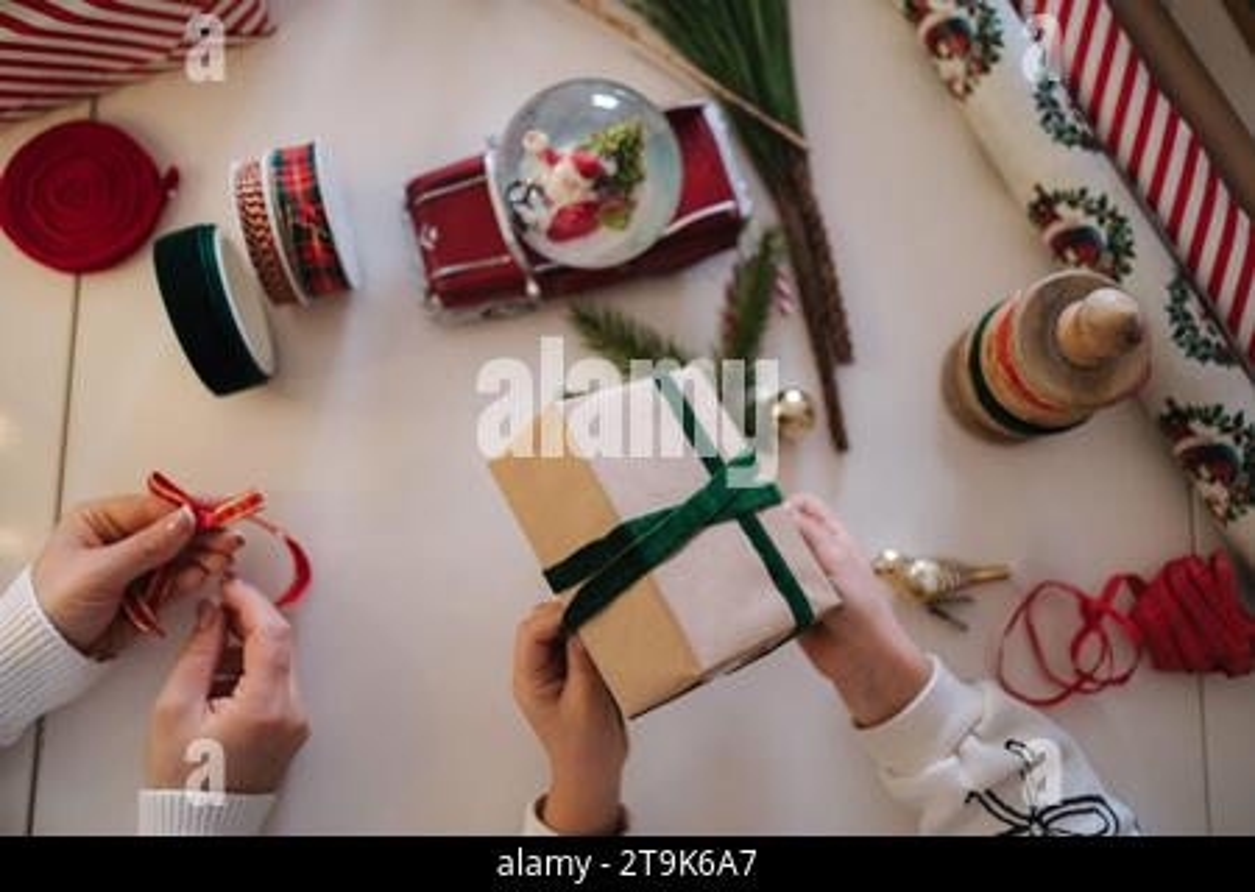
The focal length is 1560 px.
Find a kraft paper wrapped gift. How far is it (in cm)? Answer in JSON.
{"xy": [659, 536], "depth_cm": 75.8}
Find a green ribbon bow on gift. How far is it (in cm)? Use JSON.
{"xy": [676, 531], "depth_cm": 76.0}
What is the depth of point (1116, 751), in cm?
98.7
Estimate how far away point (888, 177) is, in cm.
100.5
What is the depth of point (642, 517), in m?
0.76
